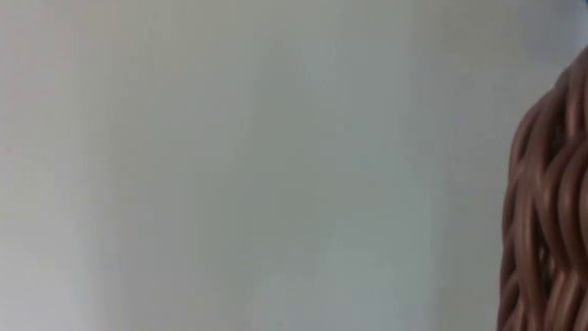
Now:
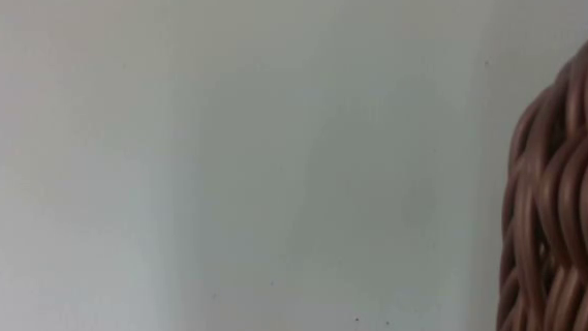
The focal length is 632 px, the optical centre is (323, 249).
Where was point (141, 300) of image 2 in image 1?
[5, 324]
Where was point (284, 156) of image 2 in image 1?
[154, 158]
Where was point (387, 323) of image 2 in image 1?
[282, 323]
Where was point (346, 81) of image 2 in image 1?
[214, 75]
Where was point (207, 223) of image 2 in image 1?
[73, 236]
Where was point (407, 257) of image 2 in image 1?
[298, 253]
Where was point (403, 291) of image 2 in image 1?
[296, 288]
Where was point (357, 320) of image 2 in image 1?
[250, 323]
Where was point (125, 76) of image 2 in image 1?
out of view
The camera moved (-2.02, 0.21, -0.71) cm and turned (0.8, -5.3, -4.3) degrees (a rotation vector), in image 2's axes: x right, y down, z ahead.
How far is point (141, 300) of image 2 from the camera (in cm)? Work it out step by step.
Same point in image 1: (5, 324)
Lens distortion: small
Without the rotation = (5, 324) rotated by (-0.8, 5.3, 4.3) degrees = (70, 309)
Parallax in x = 70 - 141 = -71 px
Pixels from centre = 70 - 323 = -253 px
Depth = (focal length * move right - pixels from centre * move ahead) / parallax = (632 * (-2.02) - (-253) * (-0.71)) / (-71) = (-1276.64 - 179.63) / (-71) = -1456.27 / (-71) = 20.5 cm
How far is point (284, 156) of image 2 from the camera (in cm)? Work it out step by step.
Same point in image 1: (154, 158)
Lens distortion: small
Without the rotation = (154, 158) rotated by (-0.8, 5.3, 4.3) degrees = (222, 159)
Parallax in x = 222 - 284 = -62 px
Pixels from centre = 222 - 323 = -101 px
Depth = (focal length * move right - pixels from centre * move ahead) / parallax = (632 * (-2.02) - (-101) * (-0.71)) / (-62) = (-1276.64 - 71.71) / (-62) = -1348.35 / (-62) = 21.7 cm
